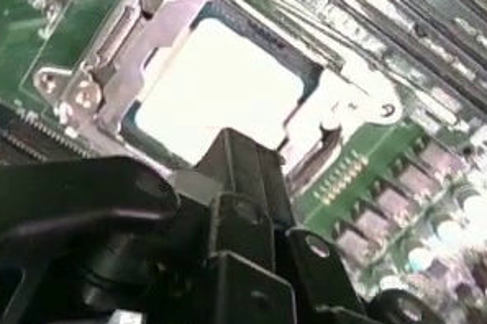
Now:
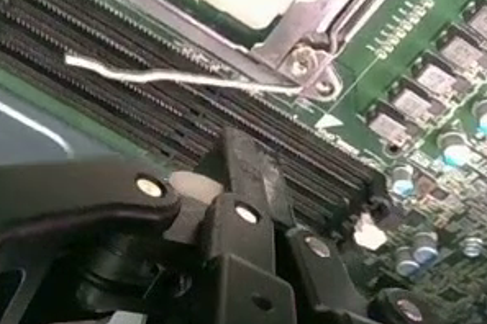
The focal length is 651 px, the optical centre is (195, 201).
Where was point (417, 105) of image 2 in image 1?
[356, 243]
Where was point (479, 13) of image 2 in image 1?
[405, 171]
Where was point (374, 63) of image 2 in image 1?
[319, 207]
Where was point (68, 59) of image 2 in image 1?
hidden
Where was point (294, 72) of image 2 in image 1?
hidden
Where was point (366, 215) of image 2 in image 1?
out of view
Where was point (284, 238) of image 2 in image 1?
on the gripper
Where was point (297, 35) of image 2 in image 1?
hidden
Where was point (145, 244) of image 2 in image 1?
on the gripper
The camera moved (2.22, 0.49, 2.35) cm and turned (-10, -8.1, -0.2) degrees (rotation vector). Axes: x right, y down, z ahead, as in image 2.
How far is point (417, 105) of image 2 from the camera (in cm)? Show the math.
Same point in image 1: (356, 243)
Lens distortion: small
Without the rotation = (356, 243) rotated by (10, 8.1, 0.2) degrees = (459, 129)
Shift in x = 459 − 417 = 42 px
Pixels from centre = 459 − 195 = 264 px
Depth = (focal length × move right − pixels from centre × move ahead) / shift = (651 × 2.22 − 264 × 2.35) / 42 = (1445.22 − 620.4) / 42 = 824.82 / 42 = 19.6 cm
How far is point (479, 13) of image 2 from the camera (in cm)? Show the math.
Same point in image 1: (405, 171)
Lens distortion: small
Without the rotation = (405, 171) rotated by (10, 8.1, 0.2) degrees = (519, 50)
Shift in x = 519 − 479 = 40 px
Pixels from centre = 519 − 195 = 324 px
Depth = (focal length × move right − pixels from centre × move ahead) / shift = (651 × 2.22 − 324 × 2.35) / 40 = (1445.22 − 761.4) / 40 = 683.82 / 40 = 17.1 cm
